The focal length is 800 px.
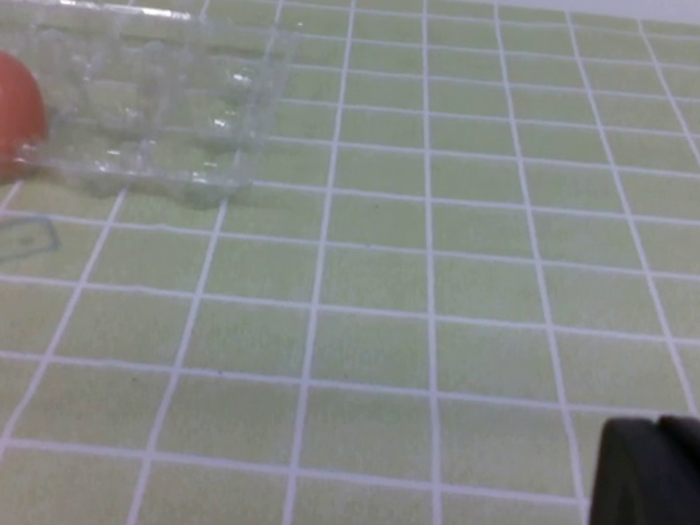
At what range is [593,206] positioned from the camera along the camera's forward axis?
400 mm

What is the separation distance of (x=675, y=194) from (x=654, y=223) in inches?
1.20

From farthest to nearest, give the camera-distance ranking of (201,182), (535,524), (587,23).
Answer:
(587,23) > (201,182) > (535,524)

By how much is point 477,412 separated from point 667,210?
0.170 m

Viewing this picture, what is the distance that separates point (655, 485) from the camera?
3.74 inches

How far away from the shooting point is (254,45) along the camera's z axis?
48.3 centimetres

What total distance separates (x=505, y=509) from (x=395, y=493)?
0.122 ft

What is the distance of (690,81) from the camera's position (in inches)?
19.88

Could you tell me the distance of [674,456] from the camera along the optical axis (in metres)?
0.102

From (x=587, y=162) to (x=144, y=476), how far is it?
0.915 feet

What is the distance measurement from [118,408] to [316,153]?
17.9 centimetres

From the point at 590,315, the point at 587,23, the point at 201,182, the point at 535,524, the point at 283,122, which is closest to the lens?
the point at 535,524

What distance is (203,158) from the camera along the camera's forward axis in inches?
15.83

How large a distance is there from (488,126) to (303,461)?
23.9cm

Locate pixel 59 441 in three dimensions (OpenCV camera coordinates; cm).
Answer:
(-10.0, 6.2, 27.8)

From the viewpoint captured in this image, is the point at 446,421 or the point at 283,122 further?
the point at 283,122

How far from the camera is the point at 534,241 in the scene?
377mm

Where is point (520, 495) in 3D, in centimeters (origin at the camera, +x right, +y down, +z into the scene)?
(5.8, 7.9, 27.8)

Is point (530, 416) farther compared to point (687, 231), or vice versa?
point (687, 231)

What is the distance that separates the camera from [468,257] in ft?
1.194

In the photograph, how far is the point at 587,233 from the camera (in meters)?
0.384

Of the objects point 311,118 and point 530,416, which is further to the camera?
point 311,118

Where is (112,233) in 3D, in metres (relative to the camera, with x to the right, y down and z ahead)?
(-0.105, -0.013, 0.357)
